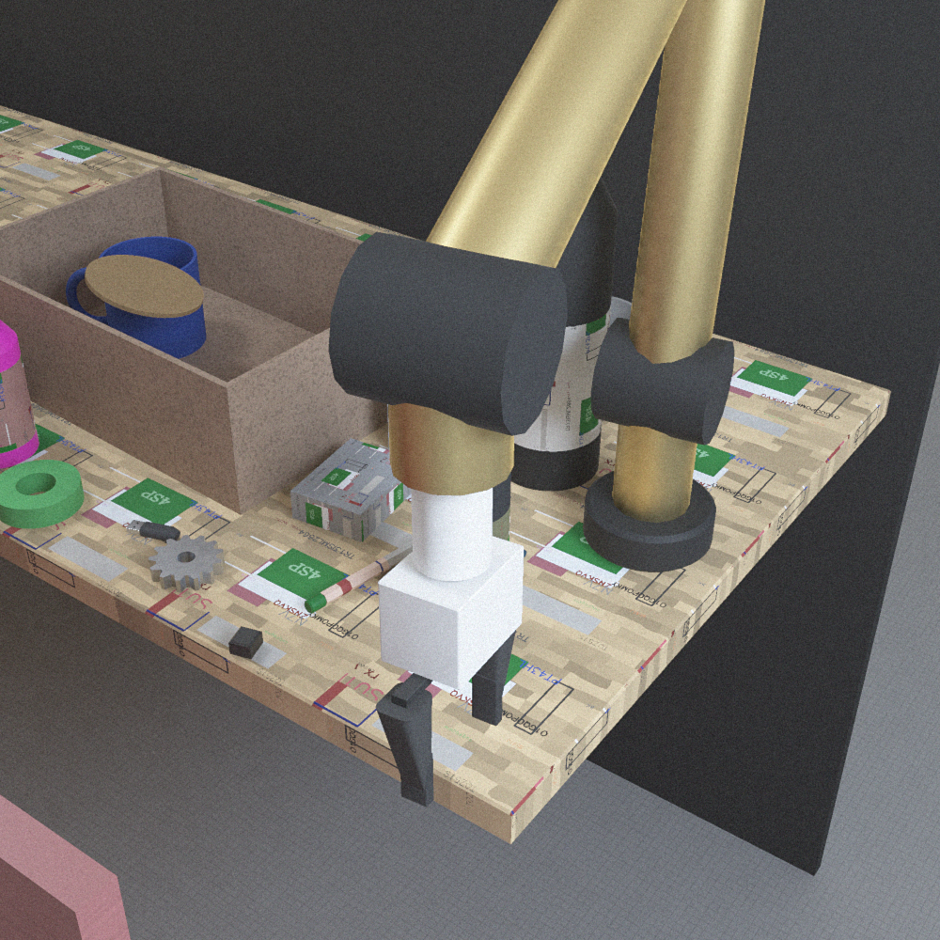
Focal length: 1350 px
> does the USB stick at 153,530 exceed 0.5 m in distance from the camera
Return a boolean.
True
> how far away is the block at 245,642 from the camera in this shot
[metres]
Approximately 0.948 m.
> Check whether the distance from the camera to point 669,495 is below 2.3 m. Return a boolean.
True
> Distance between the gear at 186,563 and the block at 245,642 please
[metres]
Approximately 0.107 m.
